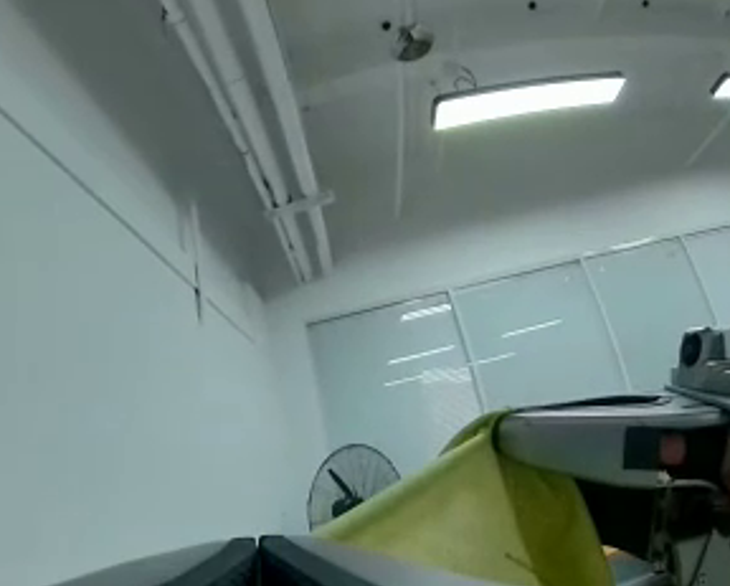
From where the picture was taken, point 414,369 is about two hundred seventy centimetres away.
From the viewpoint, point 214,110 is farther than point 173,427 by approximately one hundred forty-four centimetres.
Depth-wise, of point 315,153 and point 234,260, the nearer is point 234,260.
